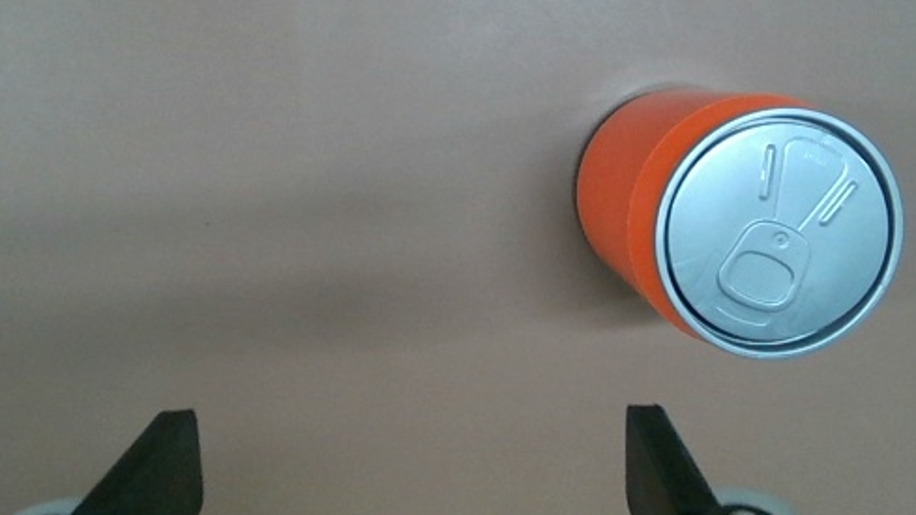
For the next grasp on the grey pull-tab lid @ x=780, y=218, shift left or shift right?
Right
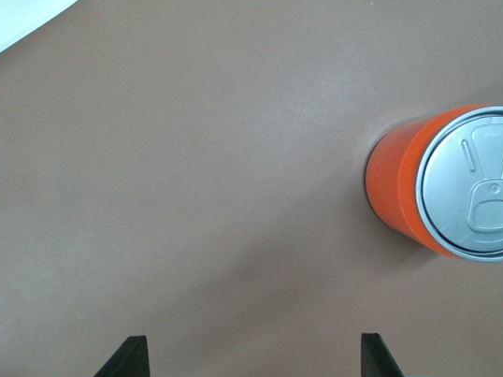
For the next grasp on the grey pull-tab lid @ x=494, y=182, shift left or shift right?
Right
